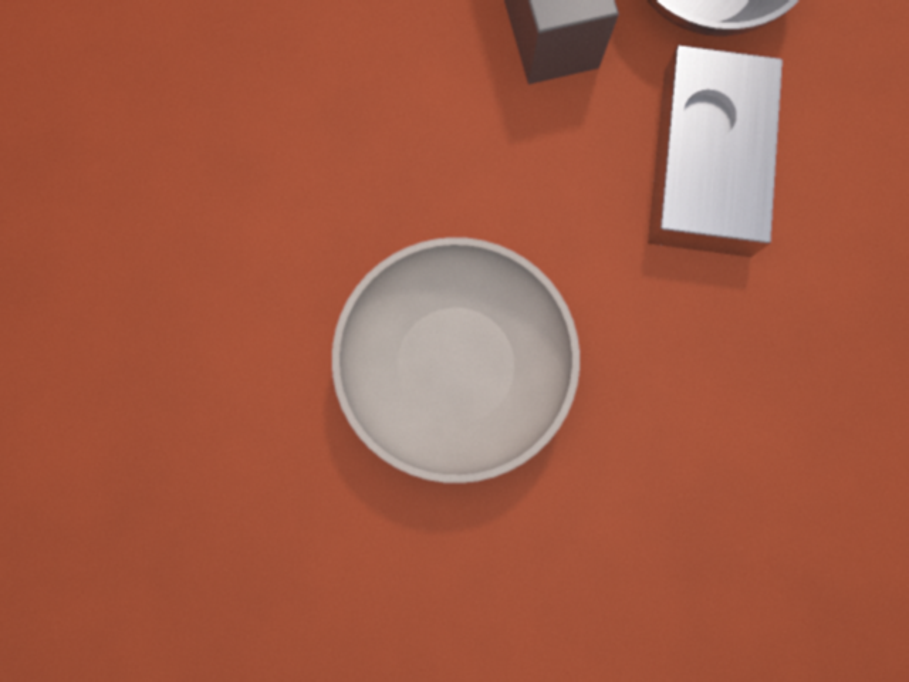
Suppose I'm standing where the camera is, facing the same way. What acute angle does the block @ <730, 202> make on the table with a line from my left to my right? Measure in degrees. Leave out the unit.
82

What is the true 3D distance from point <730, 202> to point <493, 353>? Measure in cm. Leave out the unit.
12.8

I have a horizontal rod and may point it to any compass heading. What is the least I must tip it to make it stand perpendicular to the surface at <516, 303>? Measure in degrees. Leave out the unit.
53

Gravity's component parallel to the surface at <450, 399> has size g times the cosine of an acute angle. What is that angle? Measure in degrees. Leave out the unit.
90

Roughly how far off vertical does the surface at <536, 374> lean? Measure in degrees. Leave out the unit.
57

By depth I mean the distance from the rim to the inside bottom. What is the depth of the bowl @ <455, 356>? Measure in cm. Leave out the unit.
2.6

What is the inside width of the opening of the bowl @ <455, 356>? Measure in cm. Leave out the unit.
10.1

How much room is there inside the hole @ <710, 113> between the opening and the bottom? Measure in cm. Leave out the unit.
0.6

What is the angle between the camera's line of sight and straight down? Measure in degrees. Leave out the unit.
10

